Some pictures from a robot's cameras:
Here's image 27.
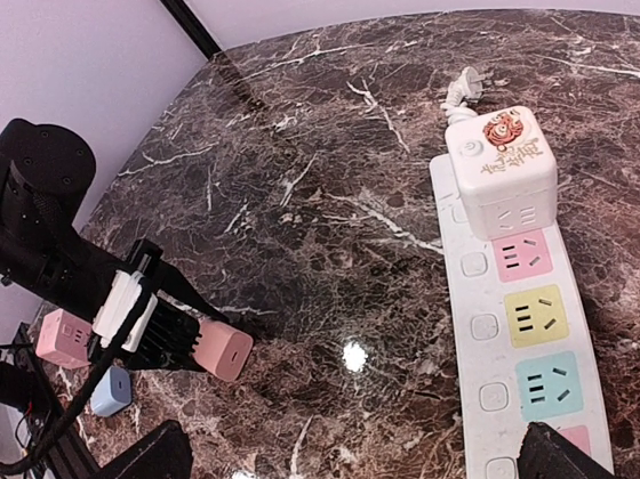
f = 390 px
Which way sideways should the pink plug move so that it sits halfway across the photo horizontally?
right

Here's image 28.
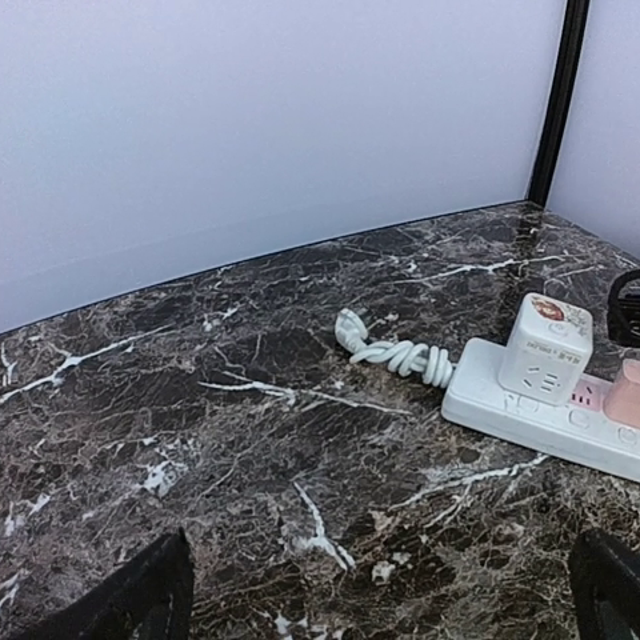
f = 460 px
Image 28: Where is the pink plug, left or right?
right

